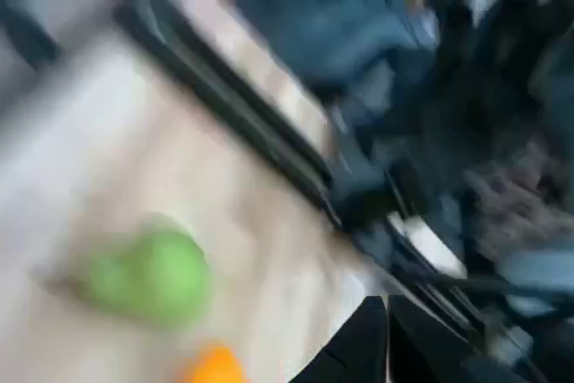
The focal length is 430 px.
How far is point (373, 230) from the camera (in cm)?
59.8
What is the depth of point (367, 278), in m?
0.593
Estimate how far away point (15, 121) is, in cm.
29.6
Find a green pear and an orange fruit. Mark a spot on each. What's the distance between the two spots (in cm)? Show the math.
Green pear: pixel (147, 277), depth ≈ 28.6 cm
Orange fruit: pixel (214, 379), depth ≈ 30.7 cm
Difference across the image ≈ 8.5 cm
Depth difference = 30.7 - 28.6 = 2.1 cm
Straight-line distance = √(difference across the image² + depth difference²) = √(8.5² + 2.1²) = 8.8 cm
